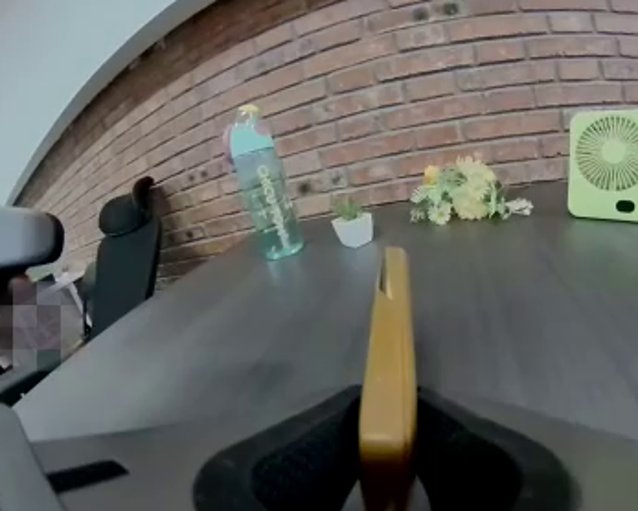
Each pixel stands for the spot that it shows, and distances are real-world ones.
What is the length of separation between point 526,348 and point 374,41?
0.71 meters

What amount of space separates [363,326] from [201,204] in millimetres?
869

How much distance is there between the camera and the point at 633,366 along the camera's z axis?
0.301 ft

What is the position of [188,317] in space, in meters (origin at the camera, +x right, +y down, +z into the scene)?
(-0.190, 0.087, 0.398)

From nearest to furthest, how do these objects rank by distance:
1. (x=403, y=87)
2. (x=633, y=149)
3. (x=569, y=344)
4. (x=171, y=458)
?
(x=569, y=344), (x=171, y=458), (x=633, y=149), (x=403, y=87)

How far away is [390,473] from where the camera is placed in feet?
0.25

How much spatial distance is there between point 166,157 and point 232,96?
356 mm

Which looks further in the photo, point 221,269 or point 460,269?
point 221,269

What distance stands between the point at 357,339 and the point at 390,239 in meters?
0.25

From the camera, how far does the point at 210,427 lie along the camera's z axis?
0.19 meters

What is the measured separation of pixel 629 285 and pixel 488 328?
0.14m

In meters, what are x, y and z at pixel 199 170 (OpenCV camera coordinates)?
(-0.399, -0.275, 0.904)

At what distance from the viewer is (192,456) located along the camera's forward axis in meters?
0.17

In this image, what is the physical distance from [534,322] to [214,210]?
952 millimetres

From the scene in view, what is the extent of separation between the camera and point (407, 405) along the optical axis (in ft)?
0.28

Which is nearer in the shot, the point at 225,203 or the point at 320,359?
the point at 320,359

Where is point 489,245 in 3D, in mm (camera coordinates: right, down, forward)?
(218, -14, 311)

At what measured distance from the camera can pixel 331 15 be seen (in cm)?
57.2

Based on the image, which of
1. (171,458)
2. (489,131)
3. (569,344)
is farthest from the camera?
(489,131)

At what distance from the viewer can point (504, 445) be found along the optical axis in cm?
5.2

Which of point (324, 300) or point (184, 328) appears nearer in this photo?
point (324, 300)

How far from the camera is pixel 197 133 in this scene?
855 millimetres

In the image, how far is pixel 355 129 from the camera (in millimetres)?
662
